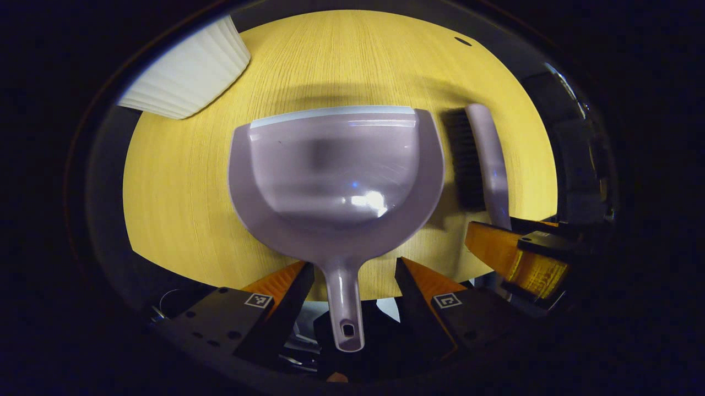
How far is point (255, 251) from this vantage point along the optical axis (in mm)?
149

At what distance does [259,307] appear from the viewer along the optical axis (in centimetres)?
6.2

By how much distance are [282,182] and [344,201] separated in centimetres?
5.0

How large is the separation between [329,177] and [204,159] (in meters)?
0.151

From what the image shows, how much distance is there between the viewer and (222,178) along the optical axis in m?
0.141

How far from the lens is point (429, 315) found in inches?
2.47

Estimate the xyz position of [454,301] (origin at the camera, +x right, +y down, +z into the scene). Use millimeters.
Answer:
(53, 59, 65)

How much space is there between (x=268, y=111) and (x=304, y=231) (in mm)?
133

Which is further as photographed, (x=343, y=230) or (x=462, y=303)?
(x=343, y=230)

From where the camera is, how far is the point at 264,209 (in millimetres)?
121

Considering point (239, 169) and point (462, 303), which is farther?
point (239, 169)

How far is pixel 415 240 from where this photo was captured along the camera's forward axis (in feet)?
0.519

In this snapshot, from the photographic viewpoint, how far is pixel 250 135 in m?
0.121

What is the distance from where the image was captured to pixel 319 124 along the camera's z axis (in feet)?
0.401

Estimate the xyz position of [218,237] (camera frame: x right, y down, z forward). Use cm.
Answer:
(-14.3, 4.5, 14.6)

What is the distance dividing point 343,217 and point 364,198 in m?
0.022

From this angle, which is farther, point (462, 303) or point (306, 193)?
point (306, 193)

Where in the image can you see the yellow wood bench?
(176, 220)
